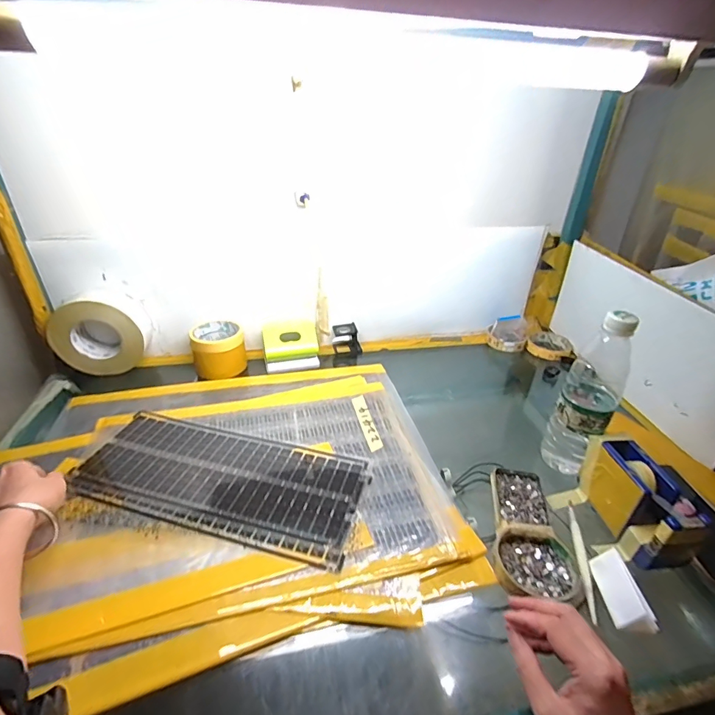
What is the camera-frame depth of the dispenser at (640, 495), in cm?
46.0
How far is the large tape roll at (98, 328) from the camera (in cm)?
70.3
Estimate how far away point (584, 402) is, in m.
0.486
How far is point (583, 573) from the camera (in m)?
0.438
